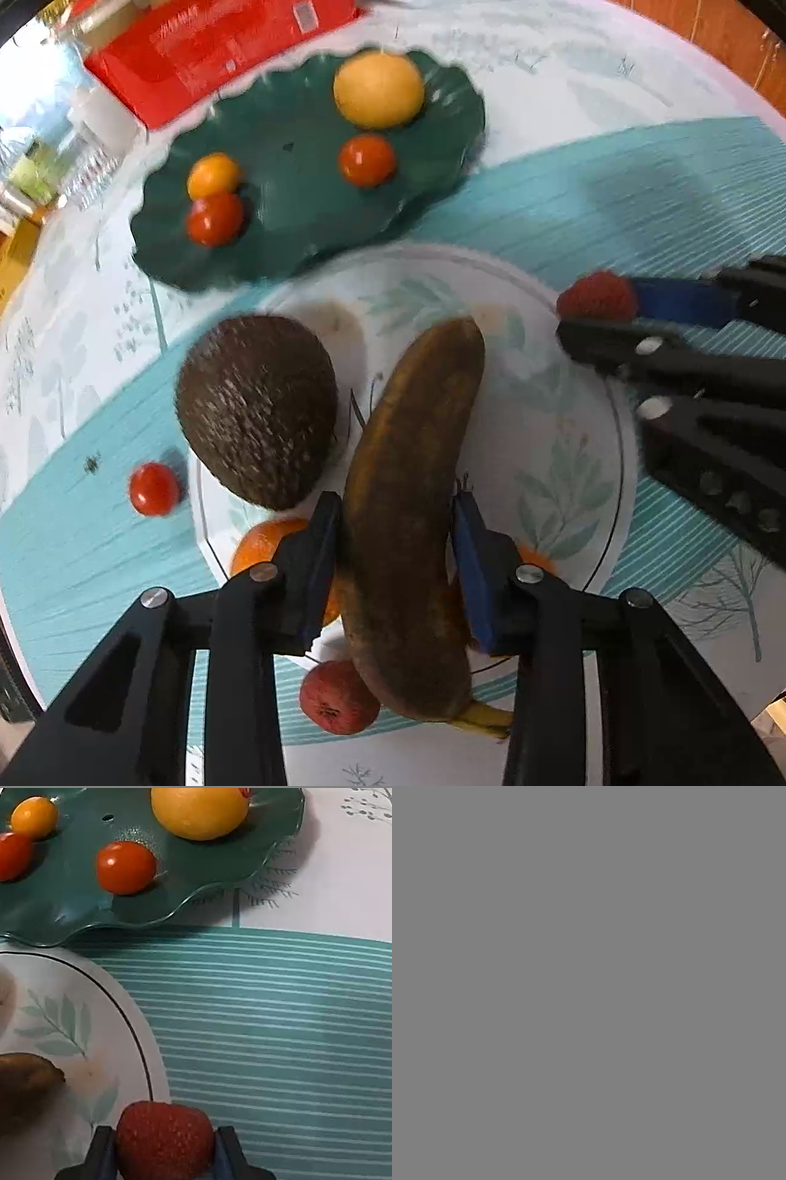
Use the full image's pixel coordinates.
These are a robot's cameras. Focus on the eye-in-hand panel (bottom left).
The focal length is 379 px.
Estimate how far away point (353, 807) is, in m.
0.197
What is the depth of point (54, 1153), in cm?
14.1
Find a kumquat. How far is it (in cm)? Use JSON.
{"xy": [33, 817], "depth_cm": 20.7}
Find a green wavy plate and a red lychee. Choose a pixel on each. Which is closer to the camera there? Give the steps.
Green wavy plate: pixel (63, 903), depth ≈ 19.0 cm
Red lychee: pixel (164, 1143), depth ≈ 10.6 cm
Comparison: 10.6 < 19.0
Answer: red lychee
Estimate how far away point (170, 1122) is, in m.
0.109
